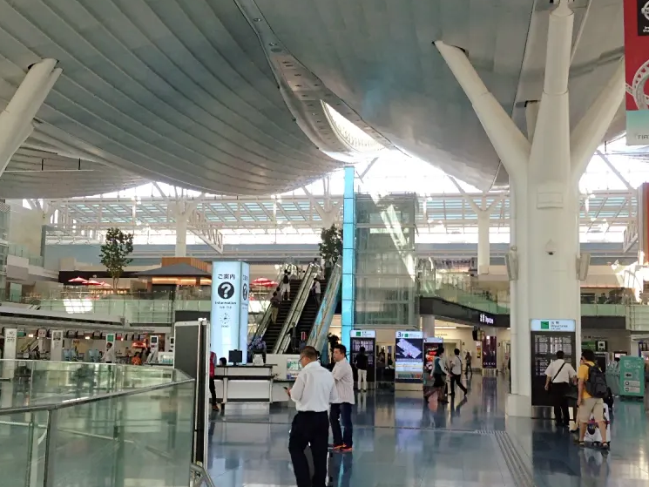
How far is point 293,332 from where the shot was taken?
2464 cm

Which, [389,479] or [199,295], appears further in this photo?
[199,295]

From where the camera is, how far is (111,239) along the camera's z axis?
47.3 meters

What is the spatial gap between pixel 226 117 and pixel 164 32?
6.97 metres

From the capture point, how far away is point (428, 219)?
214ft

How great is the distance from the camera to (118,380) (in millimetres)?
6930

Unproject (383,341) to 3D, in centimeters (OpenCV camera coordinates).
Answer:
(310, 511, 3844)

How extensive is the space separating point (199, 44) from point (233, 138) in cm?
829

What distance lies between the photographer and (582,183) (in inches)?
2252

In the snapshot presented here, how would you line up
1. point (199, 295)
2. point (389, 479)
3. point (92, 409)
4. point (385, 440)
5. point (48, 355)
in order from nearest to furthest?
point (92, 409)
point (389, 479)
point (385, 440)
point (48, 355)
point (199, 295)

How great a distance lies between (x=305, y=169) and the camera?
33.9m

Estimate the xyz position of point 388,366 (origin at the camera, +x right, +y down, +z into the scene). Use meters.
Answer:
(2.57, 4.91, 29.26)

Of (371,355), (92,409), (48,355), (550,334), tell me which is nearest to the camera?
(92,409)

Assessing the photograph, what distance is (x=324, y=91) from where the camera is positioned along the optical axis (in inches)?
809

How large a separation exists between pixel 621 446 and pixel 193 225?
54916 millimetres

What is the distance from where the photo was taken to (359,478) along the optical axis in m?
7.62

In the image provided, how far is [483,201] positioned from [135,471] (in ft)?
183

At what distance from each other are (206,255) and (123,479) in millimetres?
69761

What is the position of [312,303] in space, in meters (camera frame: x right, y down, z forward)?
(-0.47, 2.30, 28.01)

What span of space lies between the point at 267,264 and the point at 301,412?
5947 cm

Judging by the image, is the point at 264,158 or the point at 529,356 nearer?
the point at 529,356

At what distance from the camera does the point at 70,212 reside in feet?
225

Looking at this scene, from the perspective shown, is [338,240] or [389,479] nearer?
[389,479]
